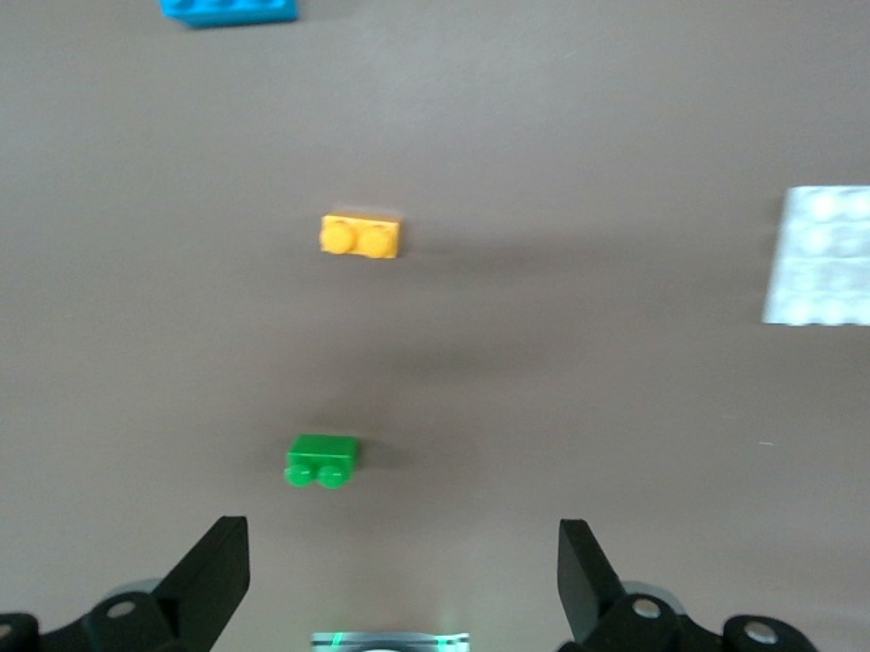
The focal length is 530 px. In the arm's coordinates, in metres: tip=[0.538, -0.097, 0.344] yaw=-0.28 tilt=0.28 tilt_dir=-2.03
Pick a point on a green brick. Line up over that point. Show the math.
Green brick: at (325, 462)
Going straight down, the gripper lands at: (445, 263)
Error right in the image ≈ -0.121 m
Error up in the image ≈ -0.190 m
Image right, in the arm's axes = (cos(yaw), sin(yaw)) = (cos(-0.28), sin(-0.28)) = (0.961, -0.276)
Image up, in the arm's axes = (-sin(yaw), cos(yaw)) = (0.276, 0.961)
Move = error right * image right + error up * image up = -0.121 * (0.961, -0.276) + (-0.190) * (0.276, 0.961) = (-0.169, -0.149) m
Goal = tip + move = (0.538, -0.097) + (-0.169, -0.149) = (0.369, -0.246) m
Length of the move = sqrt((-0.169)^2 + (-0.149)^2) = 0.225 m
Already lined up (within 0.02 m)? 0.225 >= 0.02, so no
